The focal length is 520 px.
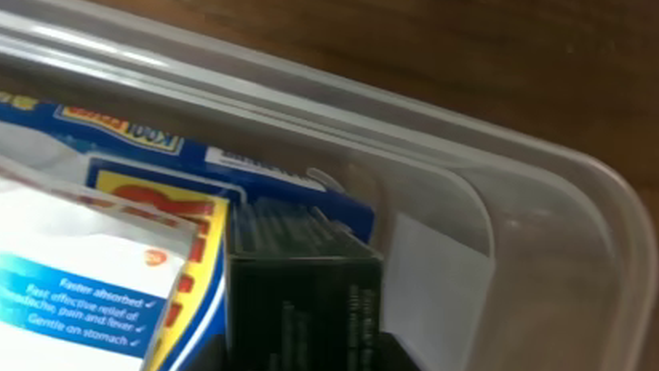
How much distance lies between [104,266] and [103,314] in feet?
0.04

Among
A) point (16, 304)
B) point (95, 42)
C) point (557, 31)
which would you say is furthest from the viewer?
point (557, 31)

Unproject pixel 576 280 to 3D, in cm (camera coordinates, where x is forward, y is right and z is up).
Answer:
(19.6, 9.1, -3.5)

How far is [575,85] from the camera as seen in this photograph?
18.6 cm

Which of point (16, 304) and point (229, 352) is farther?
point (16, 304)

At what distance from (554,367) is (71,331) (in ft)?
0.55

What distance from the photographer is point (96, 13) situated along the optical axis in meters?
0.15

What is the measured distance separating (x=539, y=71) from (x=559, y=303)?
8.5 cm

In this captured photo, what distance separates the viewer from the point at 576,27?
0.18m

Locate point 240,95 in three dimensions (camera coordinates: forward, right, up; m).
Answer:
(0.164, -0.028, 0.029)

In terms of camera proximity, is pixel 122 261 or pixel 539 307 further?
pixel 539 307

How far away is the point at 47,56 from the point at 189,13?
0.04 meters

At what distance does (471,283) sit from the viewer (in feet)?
0.61

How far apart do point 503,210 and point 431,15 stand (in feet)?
0.24

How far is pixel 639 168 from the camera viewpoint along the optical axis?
19.5 cm

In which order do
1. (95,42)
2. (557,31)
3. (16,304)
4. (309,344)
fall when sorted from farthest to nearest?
1. (557,31)
2. (95,42)
3. (16,304)
4. (309,344)

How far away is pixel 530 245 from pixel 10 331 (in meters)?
0.17

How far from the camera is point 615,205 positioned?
19.5 centimetres

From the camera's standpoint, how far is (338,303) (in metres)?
0.08

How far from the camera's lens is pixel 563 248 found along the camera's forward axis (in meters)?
0.19

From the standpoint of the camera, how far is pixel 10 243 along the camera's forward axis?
4.78 inches

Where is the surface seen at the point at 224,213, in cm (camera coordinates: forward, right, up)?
(14.1, -2.9, -0.8)

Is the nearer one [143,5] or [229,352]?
[229,352]
